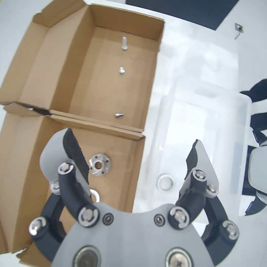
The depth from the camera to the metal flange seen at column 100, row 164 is 31 cm.
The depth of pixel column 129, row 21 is 33 cm.
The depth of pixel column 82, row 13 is 30 cm.
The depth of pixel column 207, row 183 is 8 cm.
